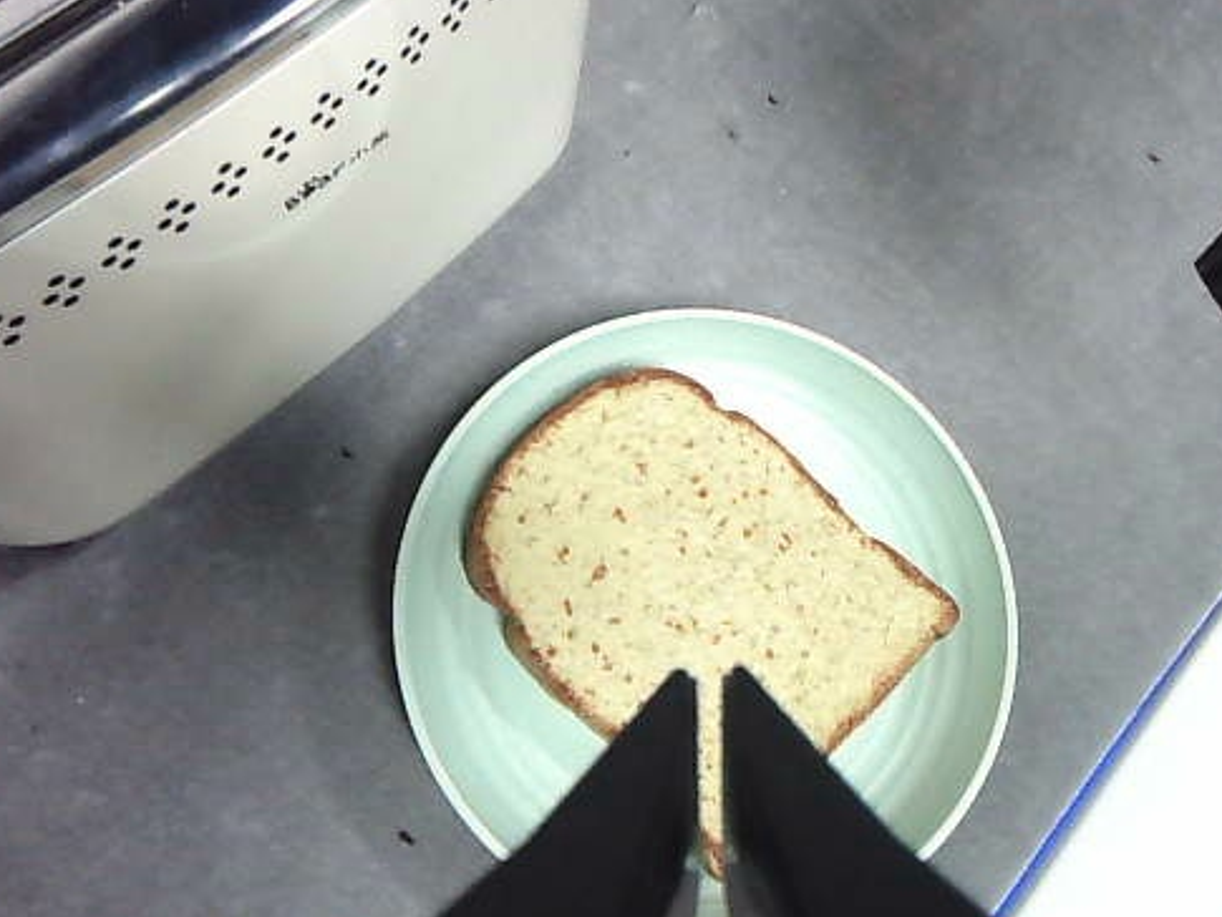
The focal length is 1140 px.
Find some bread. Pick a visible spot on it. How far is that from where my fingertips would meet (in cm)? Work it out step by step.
Where the fingertips would meet: at (720, 699), depth ≈ 12.3 cm
Bread: at (651, 537), depth ≈ 35.0 cm
Forward = object depth − fingertip depth = 35.0 − 12.3 = 22.7 cm
Right of the fingertips ≈ -2.0 cm
Down from the fingertips ≈ 0.5 cm
Distance = √(forward² + right² + down²) = √(22.7² + (-2.0)² + 0.5²) = 22.8 cm
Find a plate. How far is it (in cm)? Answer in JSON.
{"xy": [505, 749], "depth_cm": 35.7}
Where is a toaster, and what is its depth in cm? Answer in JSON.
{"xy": [225, 81], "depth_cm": 22.5}
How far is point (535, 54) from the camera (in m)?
0.328
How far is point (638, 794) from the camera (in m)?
0.092
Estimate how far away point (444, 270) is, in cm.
41.1
